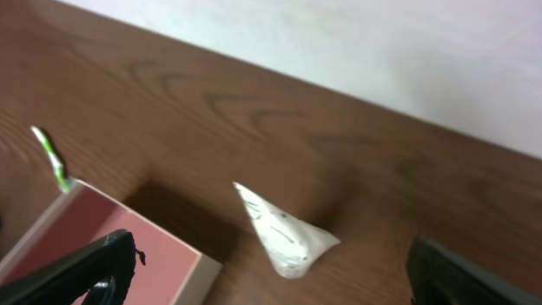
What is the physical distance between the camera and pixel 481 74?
0.322 metres

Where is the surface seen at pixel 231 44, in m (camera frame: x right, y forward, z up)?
(-0.071, 0.508, 0.195)

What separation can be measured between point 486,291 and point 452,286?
0.012 m

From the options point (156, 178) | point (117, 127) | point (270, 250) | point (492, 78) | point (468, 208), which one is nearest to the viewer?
point (270, 250)

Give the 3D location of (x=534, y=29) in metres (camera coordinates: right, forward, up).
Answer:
(0.243, 0.262, 0.114)

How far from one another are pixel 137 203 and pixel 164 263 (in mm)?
102

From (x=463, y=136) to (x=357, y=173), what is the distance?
16.9 centimetres

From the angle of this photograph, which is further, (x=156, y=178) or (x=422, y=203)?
(x=156, y=178)

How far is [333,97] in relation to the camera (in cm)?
47.3

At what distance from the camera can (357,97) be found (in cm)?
46.7

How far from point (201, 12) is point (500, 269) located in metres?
0.559

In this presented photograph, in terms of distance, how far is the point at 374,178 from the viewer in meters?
0.400

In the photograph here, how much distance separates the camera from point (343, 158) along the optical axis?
1.374ft

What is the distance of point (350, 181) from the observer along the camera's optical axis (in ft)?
1.317

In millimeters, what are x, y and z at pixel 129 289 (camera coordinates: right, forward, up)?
(-181, 357, -176)

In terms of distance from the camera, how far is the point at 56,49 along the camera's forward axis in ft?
1.987

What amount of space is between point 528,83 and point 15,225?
696 millimetres

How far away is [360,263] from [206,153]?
0.887 ft

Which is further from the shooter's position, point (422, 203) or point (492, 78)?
point (422, 203)

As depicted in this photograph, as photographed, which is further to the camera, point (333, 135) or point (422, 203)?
point (333, 135)

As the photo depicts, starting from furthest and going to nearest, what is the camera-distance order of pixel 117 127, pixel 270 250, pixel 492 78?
1. pixel 117 127
2. pixel 492 78
3. pixel 270 250

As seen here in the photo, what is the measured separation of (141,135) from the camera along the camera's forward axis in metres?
0.473

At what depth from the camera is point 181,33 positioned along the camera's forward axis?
1.837ft
